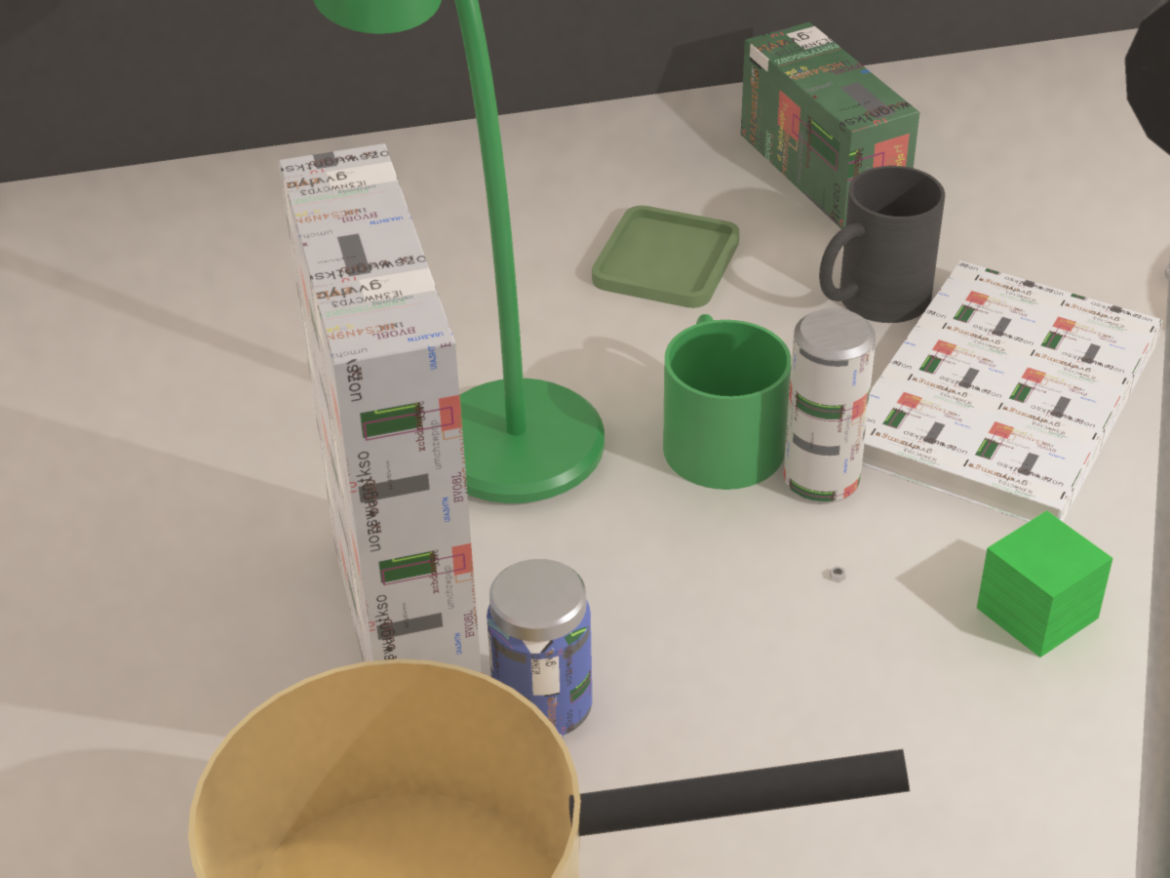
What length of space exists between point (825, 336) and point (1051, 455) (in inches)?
7.86

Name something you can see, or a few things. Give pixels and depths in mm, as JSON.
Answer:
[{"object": "box", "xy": [821, 115], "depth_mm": 1501}, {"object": "can", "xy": [828, 404], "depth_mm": 1222}]

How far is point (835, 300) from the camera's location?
4.659ft

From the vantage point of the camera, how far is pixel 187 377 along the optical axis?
140.1 cm

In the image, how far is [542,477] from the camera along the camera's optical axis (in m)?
1.284

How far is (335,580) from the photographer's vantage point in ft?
4.060

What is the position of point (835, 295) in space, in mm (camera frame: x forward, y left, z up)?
(1413, -189, 109)

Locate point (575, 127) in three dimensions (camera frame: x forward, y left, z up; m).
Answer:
(1.655, 0.008, 0.276)

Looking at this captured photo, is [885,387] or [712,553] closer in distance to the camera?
[712,553]

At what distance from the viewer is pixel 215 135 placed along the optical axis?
1.620 m

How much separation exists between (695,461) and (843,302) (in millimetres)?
240

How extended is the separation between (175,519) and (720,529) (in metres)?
0.374

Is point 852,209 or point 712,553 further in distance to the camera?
point 852,209

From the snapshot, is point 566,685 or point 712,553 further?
point 712,553

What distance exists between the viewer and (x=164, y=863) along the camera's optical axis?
1.069m

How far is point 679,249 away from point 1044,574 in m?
0.474

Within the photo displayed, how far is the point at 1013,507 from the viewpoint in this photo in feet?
4.167

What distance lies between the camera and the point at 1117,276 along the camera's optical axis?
58.12 inches
